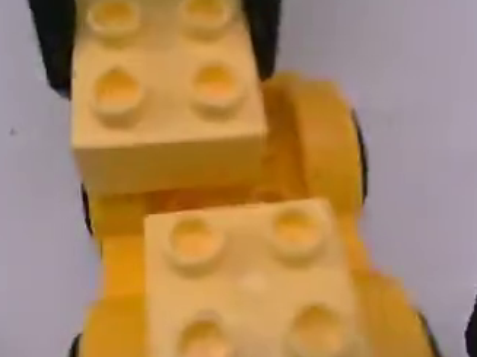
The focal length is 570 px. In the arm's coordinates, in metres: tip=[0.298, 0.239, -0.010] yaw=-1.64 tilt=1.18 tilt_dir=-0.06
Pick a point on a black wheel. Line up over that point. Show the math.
Black wheel: at (361, 142)
Where the gripper would land: (199, 318)
Offset right in the image ≈ 0.036 m
Offset up in the image ≈ 0.043 m
Image right, in the arm's axes = (cos(yaw), sin(yaw)) = (cos(-1.64), sin(-1.64)) = (-0.069, -0.998)
Image up, in the arm's axes = (-sin(yaw), cos(yaw)) = (0.998, -0.069)
Move = offset right × image right + offset up × image up = 0.036 × (-0.069, -0.998) + 0.043 × (0.998, -0.069) = (0.040, -0.039) m
Target = tip + move = (0.298, 0.239) + (0.040, -0.039) = (0.338, 0.200) m
Length of the move = √(0.040² + (-0.039)²) = 0.056 m
Lined up to begin with (within 0.02 m)? 0.056 ≥ 0.02, so no
